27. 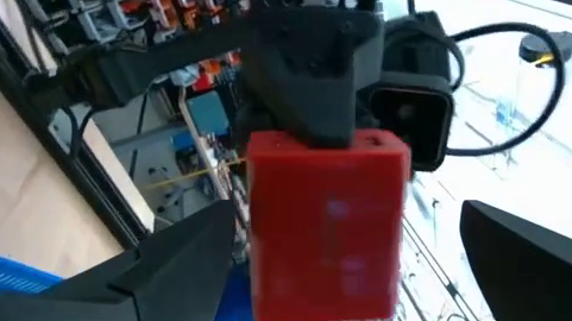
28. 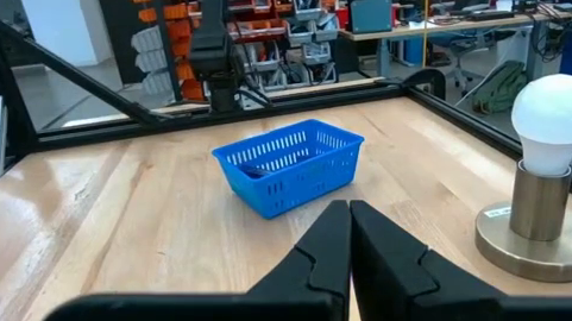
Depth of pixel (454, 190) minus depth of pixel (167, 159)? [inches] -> -7.1 inches
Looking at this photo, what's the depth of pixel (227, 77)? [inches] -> 27.8 inches
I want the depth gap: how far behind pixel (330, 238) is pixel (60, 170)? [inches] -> 21.2 inches
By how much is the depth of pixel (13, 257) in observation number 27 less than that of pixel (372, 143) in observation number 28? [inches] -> 6.2 inches
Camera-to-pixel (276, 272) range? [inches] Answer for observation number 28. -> 2.6 inches
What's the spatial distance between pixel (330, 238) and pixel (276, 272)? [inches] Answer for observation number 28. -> 0.7 inches
